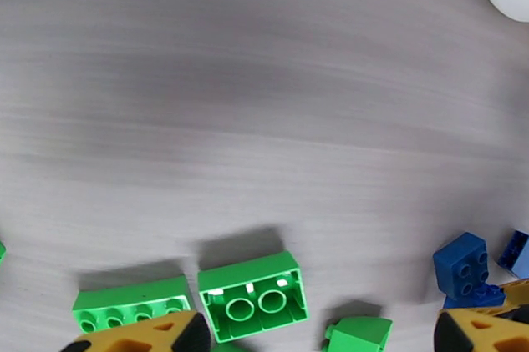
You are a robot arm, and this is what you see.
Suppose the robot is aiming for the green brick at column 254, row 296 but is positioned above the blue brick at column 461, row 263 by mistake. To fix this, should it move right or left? Left
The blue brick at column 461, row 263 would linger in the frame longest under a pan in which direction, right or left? Right
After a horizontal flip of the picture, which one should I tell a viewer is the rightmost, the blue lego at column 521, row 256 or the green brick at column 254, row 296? The green brick
